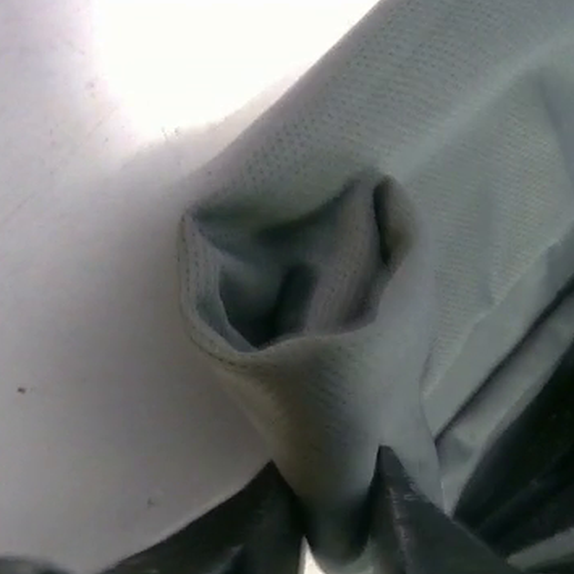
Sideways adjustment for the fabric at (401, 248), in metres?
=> That's 0.013 metres right.
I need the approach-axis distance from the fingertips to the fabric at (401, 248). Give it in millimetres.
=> I'd say 20 millimetres.
